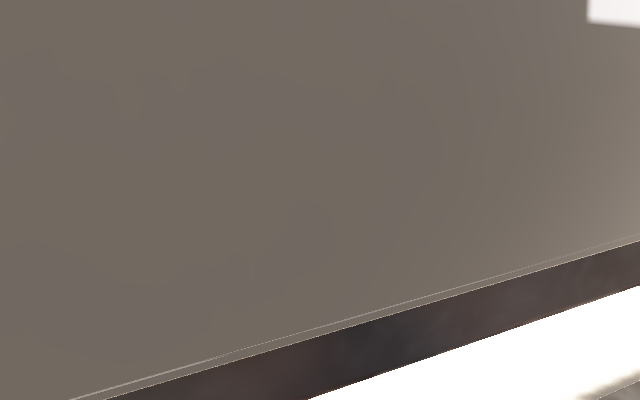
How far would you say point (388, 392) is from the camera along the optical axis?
0.52m

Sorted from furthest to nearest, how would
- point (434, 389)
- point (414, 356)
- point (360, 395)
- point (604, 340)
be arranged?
point (604, 340) > point (434, 389) > point (360, 395) > point (414, 356)

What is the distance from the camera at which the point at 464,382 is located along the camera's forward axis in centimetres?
56.9

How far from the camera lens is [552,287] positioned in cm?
30.8

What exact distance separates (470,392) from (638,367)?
343 mm

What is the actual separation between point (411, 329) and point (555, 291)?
11.0cm

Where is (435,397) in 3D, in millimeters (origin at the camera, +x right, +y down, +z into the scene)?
(134, 229, 558)

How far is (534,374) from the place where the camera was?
62.5 centimetres

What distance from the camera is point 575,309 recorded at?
60.1 cm

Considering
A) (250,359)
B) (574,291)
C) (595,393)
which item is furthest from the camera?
(595,393)

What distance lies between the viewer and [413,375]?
1.724 feet

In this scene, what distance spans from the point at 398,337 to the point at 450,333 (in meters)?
0.04

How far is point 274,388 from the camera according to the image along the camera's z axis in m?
0.25

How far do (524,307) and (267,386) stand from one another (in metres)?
0.17

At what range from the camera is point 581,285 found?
12.62 inches

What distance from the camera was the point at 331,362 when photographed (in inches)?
10.07

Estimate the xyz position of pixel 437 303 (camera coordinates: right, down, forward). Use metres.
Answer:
(0.066, 0.058, 0.270)

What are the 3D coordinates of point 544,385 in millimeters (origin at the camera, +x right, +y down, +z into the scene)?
(301, 249, 646)

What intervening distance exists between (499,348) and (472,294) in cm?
33.8

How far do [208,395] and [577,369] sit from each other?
2.007 feet

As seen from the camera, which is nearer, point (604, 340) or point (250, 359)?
point (250, 359)

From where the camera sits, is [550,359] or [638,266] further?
[550,359]

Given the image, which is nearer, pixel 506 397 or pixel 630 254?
pixel 630 254
